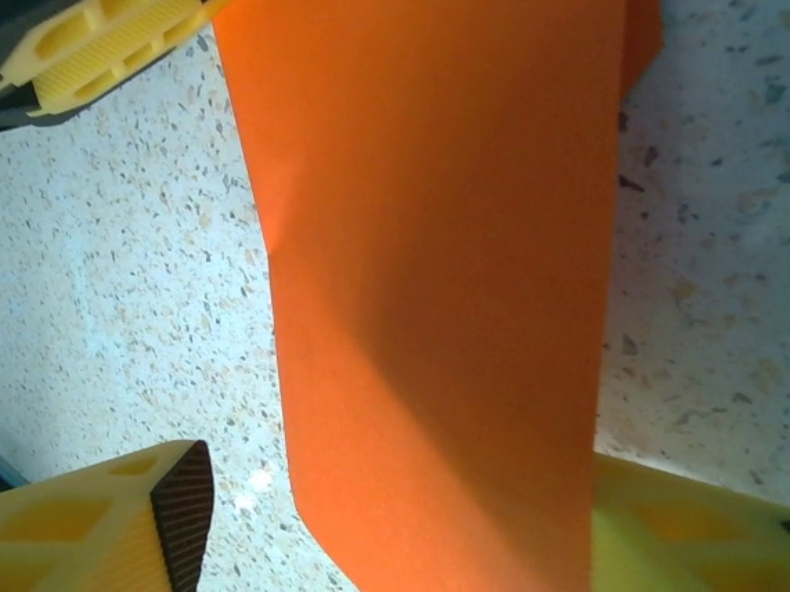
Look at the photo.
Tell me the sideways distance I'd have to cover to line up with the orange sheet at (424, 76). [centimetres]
right: 1.2 cm
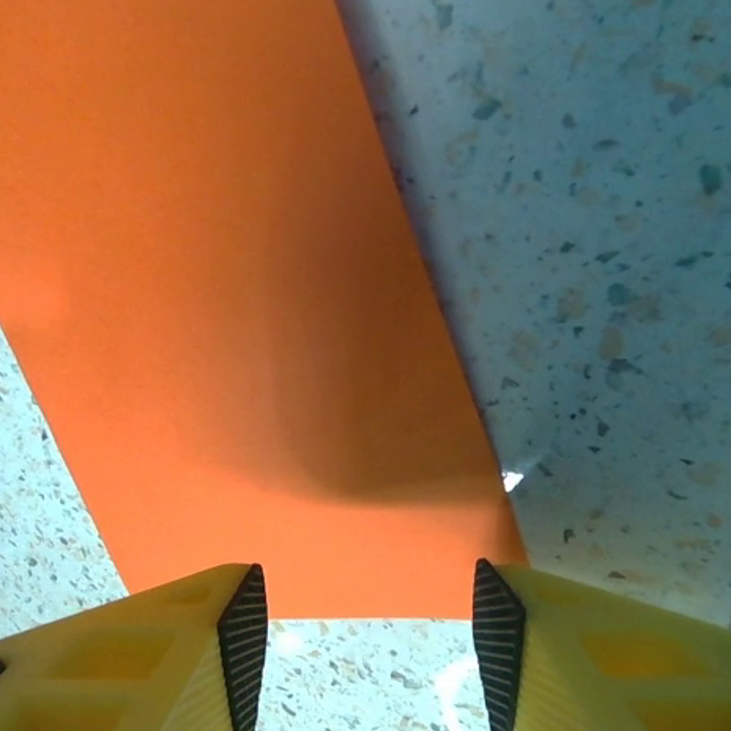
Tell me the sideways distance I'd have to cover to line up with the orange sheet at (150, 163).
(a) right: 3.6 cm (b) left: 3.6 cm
b
